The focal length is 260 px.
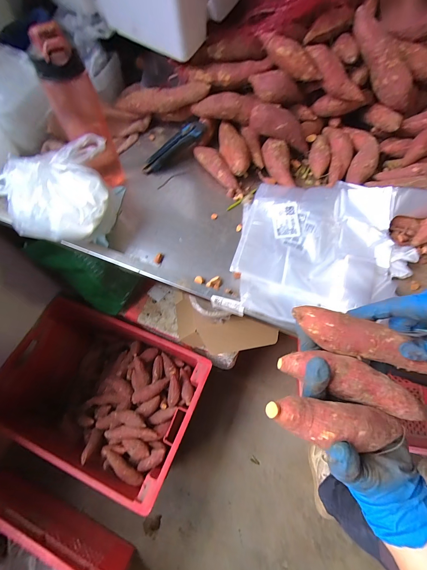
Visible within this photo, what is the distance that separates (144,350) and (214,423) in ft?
1.31

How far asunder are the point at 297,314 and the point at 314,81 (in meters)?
0.48

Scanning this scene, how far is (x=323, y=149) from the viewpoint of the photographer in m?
0.50

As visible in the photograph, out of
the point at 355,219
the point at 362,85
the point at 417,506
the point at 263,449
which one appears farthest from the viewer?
the point at 263,449

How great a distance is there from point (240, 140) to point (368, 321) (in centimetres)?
40.1

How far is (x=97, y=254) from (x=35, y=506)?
0.89 m

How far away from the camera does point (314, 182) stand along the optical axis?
50.5 centimetres

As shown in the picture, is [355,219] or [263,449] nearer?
[355,219]

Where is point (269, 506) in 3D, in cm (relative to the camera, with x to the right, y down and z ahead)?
(19.4, 76.2, 89.1)

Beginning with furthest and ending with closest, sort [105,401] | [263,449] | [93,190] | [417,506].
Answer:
[263,449] → [105,401] → [93,190] → [417,506]

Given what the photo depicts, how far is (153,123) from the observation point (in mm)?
614

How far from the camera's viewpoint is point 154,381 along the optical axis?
0.87 meters

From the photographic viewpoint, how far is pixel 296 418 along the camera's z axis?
206mm

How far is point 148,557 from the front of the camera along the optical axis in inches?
32.83

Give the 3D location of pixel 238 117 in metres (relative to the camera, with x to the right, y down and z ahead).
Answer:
(0.050, -0.336, 0.520)

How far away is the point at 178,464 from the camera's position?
0.94 metres

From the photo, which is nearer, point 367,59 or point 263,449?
point 367,59

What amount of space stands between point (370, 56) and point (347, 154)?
167mm

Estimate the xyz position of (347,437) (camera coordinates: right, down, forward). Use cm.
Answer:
(10.6, 12.0, 20.4)

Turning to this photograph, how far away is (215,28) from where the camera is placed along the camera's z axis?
50.6 cm

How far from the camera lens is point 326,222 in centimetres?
43.1

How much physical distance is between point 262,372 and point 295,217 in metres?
0.84

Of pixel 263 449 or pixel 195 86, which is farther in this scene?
pixel 263 449
